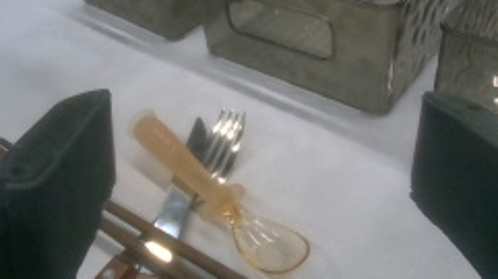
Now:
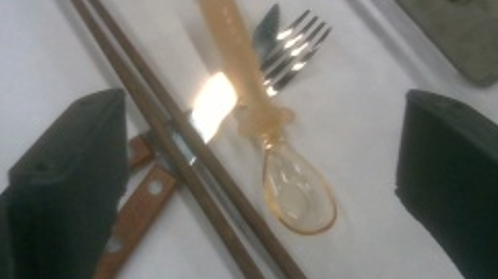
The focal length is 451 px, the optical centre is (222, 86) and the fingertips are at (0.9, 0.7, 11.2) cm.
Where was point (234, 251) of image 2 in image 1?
out of view
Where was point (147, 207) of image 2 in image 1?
out of view
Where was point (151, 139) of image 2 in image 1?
[128, 255]
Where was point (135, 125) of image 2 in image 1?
[108, 253]
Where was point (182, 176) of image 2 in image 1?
[166, 273]
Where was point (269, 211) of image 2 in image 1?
[252, 270]
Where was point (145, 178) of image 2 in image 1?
out of view
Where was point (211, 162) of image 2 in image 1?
[187, 251]
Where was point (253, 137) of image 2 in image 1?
[215, 220]
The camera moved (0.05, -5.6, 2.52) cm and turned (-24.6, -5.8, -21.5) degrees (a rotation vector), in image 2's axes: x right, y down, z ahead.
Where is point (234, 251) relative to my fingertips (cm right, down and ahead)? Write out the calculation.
In image 1: out of view, so can't triangulate
Depth ~ 18.4 cm
Right of the camera = (x - centre x) * depth / focal length = (234 - 222) * 18.4 / 451 = 0.5 cm
Down from the camera = (y - centre y) * depth / focal length = (251 - 86) * 18.4 / 451 = 6.7 cm
From the fingertips = (right, down, depth) - fingertips = (0.5, 6.7, 18.4) - (0.9, 0.7, 11.2) = (-0.4, 6.0, 7.2) cm
Between the fingers? no
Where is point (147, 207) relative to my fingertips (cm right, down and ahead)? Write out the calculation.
In image 1: out of view, so can't triangulate
Depth ~ 18.6 cm
Right of the camera = (x - centre x) * depth / focal length = (147 - 222) * 18.6 / 451 = -3.1 cm
Down from the camera = (y - centre y) * depth / focal length = (207 - 86) * 18.6 / 451 = 5.0 cm
From the fingertips = (right, down, depth) - fingertips = (-3.1, 5.0, 18.6) - (0.9, 0.7, 11.2) = (-4.0, 4.3, 7.4) cm
Between the fingers? no
